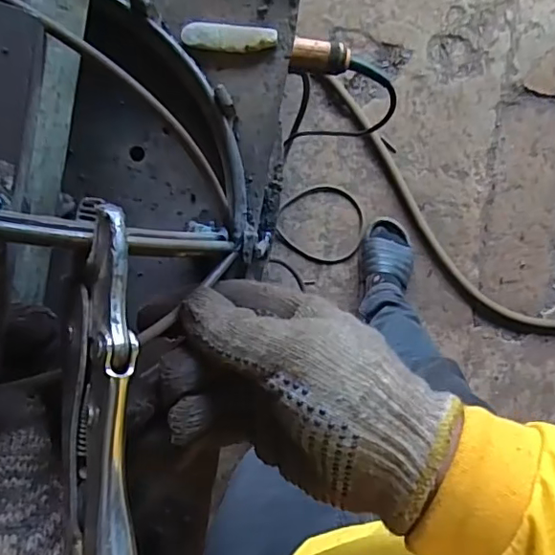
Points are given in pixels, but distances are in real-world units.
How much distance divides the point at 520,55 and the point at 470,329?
0.57 m

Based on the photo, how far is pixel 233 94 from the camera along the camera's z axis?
0.28 metres

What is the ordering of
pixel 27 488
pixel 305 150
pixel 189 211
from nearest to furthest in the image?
pixel 27 488, pixel 189 211, pixel 305 150

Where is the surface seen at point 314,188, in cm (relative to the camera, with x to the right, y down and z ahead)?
(7.6, -18.4, 111.8)

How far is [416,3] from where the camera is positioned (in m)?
1.09

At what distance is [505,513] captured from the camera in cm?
21.5

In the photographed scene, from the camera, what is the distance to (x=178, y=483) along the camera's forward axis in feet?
1.01

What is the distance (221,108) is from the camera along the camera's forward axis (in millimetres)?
267

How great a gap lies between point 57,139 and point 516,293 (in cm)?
111.0

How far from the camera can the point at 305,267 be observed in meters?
1.14

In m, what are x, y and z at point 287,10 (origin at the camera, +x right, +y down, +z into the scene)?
(0.005, -0.137, 0.278)

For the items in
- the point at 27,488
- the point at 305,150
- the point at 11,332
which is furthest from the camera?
the point at 305,150

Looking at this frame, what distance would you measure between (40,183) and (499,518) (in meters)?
0.24

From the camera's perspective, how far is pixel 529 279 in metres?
1.17

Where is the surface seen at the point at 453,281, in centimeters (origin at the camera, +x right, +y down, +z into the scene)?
(37.3, 0.9, 115.3)

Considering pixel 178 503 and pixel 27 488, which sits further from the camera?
pixel 178 503

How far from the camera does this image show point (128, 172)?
287 mm

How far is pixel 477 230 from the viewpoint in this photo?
1.15 m

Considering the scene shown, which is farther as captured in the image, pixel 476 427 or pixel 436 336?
pixel 436 336

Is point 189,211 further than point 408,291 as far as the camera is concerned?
No

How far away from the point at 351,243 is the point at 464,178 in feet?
0.89

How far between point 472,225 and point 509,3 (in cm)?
44.9

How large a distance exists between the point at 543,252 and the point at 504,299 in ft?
0.42
